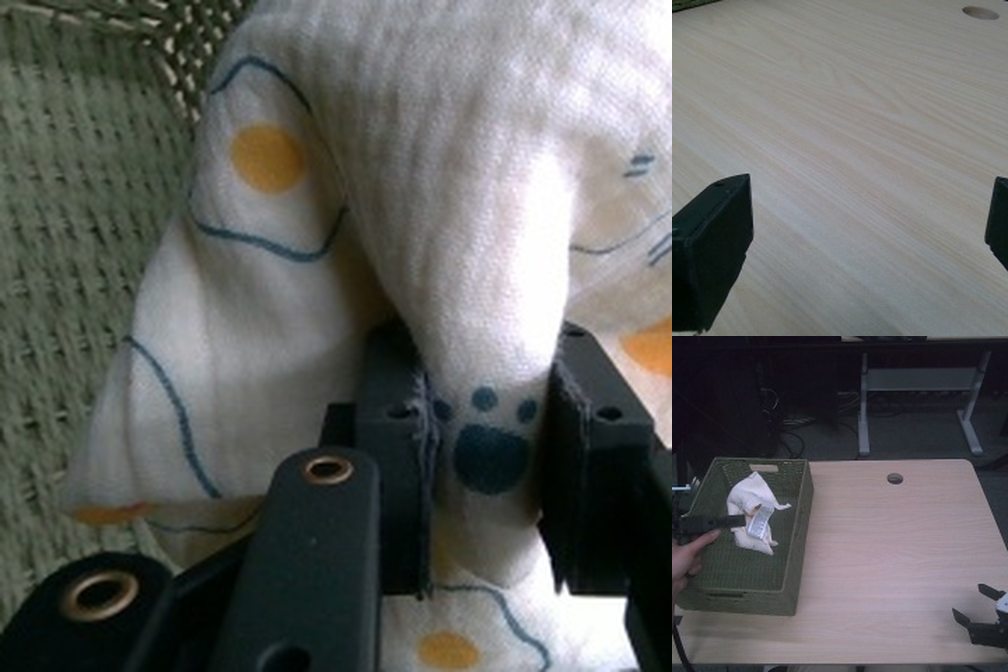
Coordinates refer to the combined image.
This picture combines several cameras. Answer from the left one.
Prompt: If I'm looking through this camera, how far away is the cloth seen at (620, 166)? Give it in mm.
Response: Around 79 mm.

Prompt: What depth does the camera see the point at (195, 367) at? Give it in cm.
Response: I'd estimate 10.2 cm.

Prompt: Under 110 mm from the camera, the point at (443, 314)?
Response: yes

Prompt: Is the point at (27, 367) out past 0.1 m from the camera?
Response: yes

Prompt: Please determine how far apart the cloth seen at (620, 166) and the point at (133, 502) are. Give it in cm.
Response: roughly 9.0 cm

